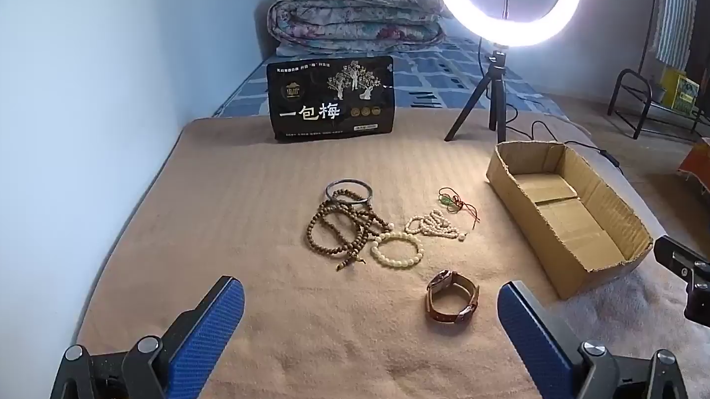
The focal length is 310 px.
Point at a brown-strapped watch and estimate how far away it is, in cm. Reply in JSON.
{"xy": [447, 278], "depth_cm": 32.1}
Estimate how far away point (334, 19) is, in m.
1.048
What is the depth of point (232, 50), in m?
0.831
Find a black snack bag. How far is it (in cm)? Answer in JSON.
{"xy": [321, 97], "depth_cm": 54.0}
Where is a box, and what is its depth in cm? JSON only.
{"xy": [585, 235], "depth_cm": 37.1}
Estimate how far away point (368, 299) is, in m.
0.321
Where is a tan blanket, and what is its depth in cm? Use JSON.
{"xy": [335, 363], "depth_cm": 26.6}
